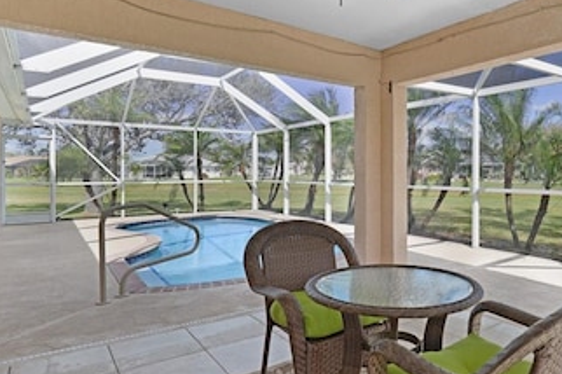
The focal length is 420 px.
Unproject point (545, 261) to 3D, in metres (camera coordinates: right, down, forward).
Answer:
(3.82, 1.08, 5.40)

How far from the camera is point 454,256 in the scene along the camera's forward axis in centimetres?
601

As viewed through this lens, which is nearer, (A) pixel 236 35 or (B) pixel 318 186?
(A) pixel 236 35

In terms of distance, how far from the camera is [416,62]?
13.5 feet

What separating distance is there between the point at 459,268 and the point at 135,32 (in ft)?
14.6

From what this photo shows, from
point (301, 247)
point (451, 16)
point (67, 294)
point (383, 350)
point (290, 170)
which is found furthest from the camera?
point (290, 170)

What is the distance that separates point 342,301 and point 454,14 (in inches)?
110

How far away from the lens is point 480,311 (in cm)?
188

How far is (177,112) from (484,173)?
8.45 meters

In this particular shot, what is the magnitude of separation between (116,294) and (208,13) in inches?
120

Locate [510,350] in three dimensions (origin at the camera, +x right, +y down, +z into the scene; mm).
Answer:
(679, 482, 1139)

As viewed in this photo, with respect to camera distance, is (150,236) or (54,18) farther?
(150,236)

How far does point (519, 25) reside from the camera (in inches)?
117

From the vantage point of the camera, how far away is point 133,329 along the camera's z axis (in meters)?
3.89

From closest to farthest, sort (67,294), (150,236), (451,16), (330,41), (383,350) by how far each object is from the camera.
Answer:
1. (383,350)
2. (451,16)
3. (330,41)
4. (67,294)
5. (150,236)

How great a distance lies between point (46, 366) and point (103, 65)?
5966 mm

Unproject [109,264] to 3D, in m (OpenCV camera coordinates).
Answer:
(-2.15, 1.02, 6.51)

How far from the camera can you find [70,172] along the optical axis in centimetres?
1205

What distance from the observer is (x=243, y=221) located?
11.5 metres

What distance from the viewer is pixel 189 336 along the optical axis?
11.9 feet

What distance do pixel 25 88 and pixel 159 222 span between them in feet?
17.6

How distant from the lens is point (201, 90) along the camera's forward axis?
11.1 meters
